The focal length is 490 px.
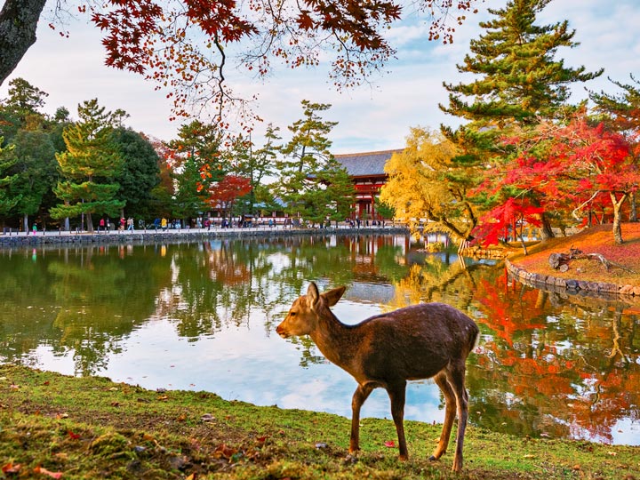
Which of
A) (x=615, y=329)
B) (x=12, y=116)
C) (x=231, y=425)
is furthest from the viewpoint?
(x=12, y=116)

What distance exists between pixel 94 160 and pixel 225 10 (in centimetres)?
3067

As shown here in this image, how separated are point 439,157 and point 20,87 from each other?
124 feet

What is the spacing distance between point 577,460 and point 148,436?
3728mm

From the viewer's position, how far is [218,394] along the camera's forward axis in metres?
6.75

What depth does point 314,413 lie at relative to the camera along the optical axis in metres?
5.73

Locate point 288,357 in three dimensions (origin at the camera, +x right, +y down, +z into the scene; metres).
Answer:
(-0.57, 2.11, 8.69)

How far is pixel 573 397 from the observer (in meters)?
6.68

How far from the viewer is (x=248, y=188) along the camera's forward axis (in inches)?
1805

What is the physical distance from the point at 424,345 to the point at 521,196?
68.6 ft

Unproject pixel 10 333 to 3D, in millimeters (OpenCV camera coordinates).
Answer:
(-6142, 1859, 9617)

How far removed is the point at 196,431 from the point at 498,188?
63.8 feet

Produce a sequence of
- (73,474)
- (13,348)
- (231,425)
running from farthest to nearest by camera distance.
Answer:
(13,348), (231,425), (73,474)

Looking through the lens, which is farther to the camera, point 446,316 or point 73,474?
point 446,316

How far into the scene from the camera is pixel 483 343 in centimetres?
951

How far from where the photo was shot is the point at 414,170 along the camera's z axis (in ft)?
92.0

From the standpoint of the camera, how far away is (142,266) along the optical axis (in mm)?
21281

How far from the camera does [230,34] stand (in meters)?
5.80

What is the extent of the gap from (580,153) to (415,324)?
663 inches

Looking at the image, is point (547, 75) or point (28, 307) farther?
point (547, 75)

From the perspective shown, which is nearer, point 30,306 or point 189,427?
point 189,427

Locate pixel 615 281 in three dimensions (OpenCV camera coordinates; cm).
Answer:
(967, 135, 1587)

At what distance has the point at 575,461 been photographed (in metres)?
4.34
